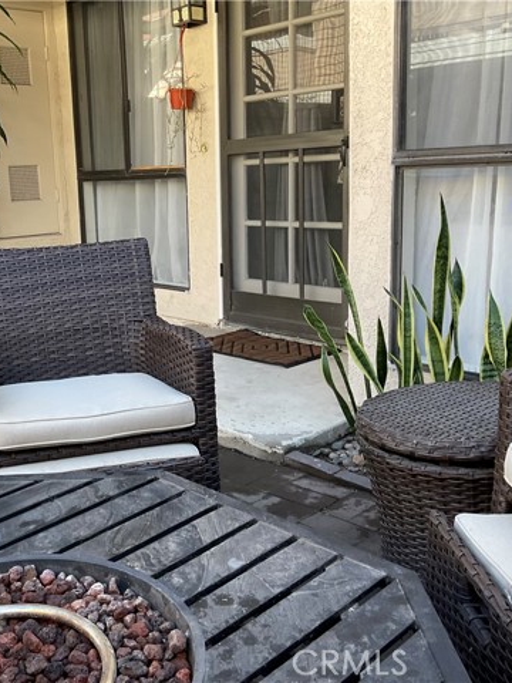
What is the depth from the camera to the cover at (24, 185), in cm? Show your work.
Edges: (23, 164), (23, 201)
Physical size across the line of sight ≈ 27.1 cm
Apparent size = 201 - 164 = 37 px
Focal length ≈ 760 px
Depth = focal length * physical size / apparent size = 760 * 27.1 / 37 = 556.6 cm
